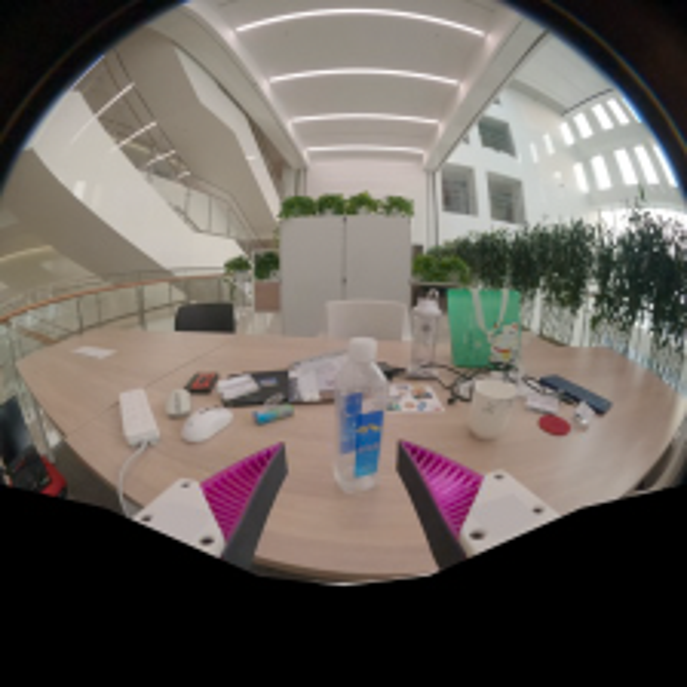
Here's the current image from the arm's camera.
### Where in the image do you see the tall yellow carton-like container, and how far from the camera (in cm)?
I can't find the tall yellow carton-like container in this picture.

